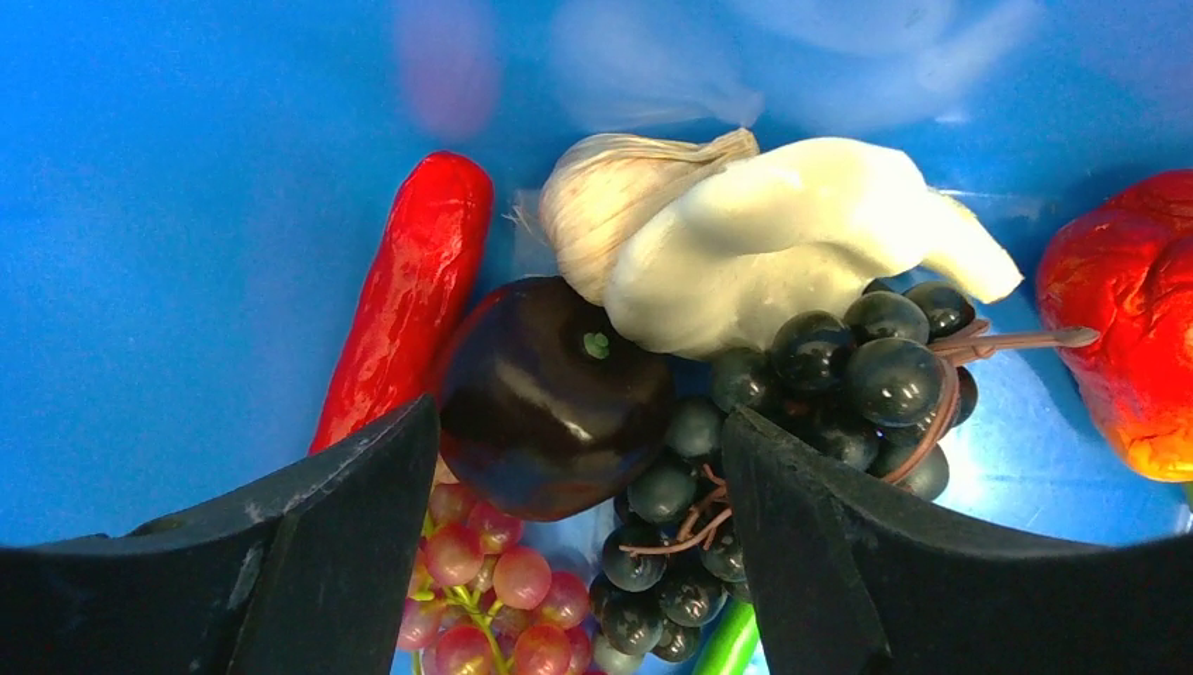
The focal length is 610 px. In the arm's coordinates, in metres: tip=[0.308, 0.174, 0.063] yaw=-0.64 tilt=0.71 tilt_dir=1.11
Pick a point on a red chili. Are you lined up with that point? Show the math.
Red chili: at (408, 296)
Spot straight below the gripper: (577, 419)
Error right in the picture ≈ -0.050 m
Error up in the picture ≈ 0.027 m
Picture right, in the arm's axes = (cos(yaw), sin(yaw)) = (cos(-0.64), sin(-0.64)) = (0.802, -0.597)
Picture up, in the arm's axes = (-sin(yaw), cos(yaw)) = (0.597, 0.802)
Move = error right * picture right + error up * picture up = -0.050 * (0.802, -0.597) + 0.027 * (0.597, 0.802) = (-0.024, 0.052) m
New position = tip + move = (0.308, 0.174) + (-0.024, 0.052) = (0.284, 0.226) m
Distance to move = sqrt((-0.024)^2 + 0.052^2) = 0.057 m
Lined up (within 0.02 m)? 0.057 >= 0.02, so no
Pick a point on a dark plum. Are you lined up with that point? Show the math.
Dark plum: at (552, 397)
Spot straight below the gripper: (577, 419)
Error right in the picture ≈ -0.005 m
Error up in the picture ≈ 0.008 m
Picture right, in the arm's axes = (cos(yaw), sin(yaw)) = (cos(-0.64), sin(-0.64)) = (0.802, -0.597)
Picture up, in the arm's axes = (-sin(yaw), cos(yaw)) = (0.597, 0.802)
Move = error right * picture right + error up * picture up = -0.005 * (0.802, -0.597) + 0.008 * (0.597, 0.802) = (0.001, 0.009) m
New position = tip + move = (0.308, 0.174) + (0.001, 0.009) = (0.309, 0.183) m
Distance to move = sqrt(0.001^2 + 0.009^2) = 0.009 m
Lined up (within 0.02 m)? 0.009 < 0.02, so yes
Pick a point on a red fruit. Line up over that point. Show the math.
Red fruit: at (1126, 338)
Spot straight below the gripper: (577, 419)
Error right in the picture ≈ 0.122 m
Error up in the picture ≈ 0.022 m
Picture right, in the arm's axes = (cos(yaw), sin(yaw)) = (cos(-0.64), sin(-0.64)) = (0.802, -0.597)
Picture up, in the arm's axes = (-sin(yaw), cos(yaw)) = (0.597, 0.802)
Move = error right * picture right + error up * picture up = 0.122 * (0.802, -0.597) + 0.022 * (0.597, 0.802) = (0.111, -0.055) m
New position = tip + move = (0.308, 0.174) + (0.111, -0.055) = (0.419, 0.119) m
Distance to move = sqrt(0.111^2 + (-0.055)^2) = 0.124 m
Lined up already (within 0.02 m)? 0.124 >= 0.02, so no
